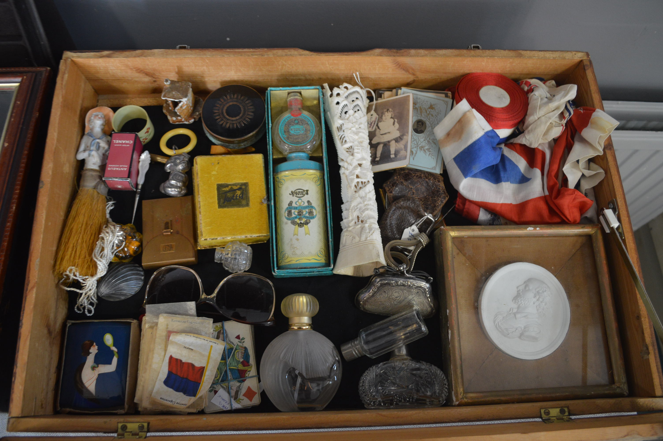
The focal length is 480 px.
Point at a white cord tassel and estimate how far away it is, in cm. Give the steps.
Location: (102, 267)
Edges: (75, 311), (114, 202)
Size in the image = √((114 − 75)² + (311 − 202)²) = 116 px
True size ≈ 12.9 cm
Depth = focal length × true size ÷ size in the image = 480 × 12.9 ÷ 116 = 53.4 cm
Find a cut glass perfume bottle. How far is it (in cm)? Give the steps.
Location: (301, 361)
Edges: (300, 294), (301, 410)
Size in the image = √((301 − 300)² + (410 − 294)²) = 116 px
True size ≈ 12.0 cm
Depth = focal length × true size ÷ size in the image = 480 × 12.0 ÷ 116 = 49.7 cm
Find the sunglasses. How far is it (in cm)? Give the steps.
Location: (225, 297)
Edges: (148, 282), (275, 303)
Size in the image = √((275 − 148)² + (303 − 282)²) = 129 px
True size ≈ 14.5 cm
Depth = focal length × true size ÷ size in the image = 480 × 14.5 ÷ 129 = 54.0 cm
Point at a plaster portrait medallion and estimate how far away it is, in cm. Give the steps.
Location: (524, 311)
Edges: (502, 266), (546, 355)
Size in the image = √((546 − 502)² + (355 − 266)²) = 99 px
True size ≈ 10.8 cm
Depth = focal length × true size ÷ size in the image = 480 × 10.8 ÷ 99 = 52.4 cm
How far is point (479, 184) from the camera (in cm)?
57.9
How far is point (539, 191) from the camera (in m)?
0.572
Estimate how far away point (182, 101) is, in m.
0.598
